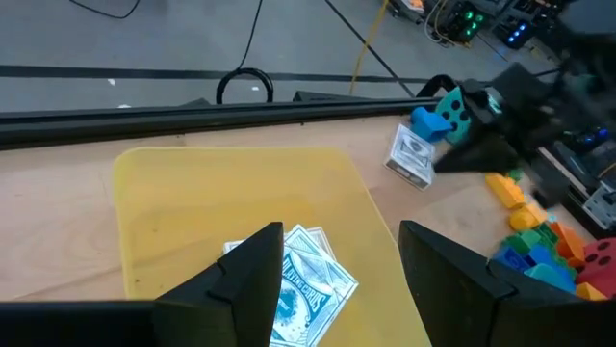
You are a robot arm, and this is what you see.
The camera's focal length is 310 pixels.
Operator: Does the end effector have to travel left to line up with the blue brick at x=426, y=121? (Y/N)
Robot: N
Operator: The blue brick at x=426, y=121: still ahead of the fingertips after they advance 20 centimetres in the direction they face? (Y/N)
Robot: Y
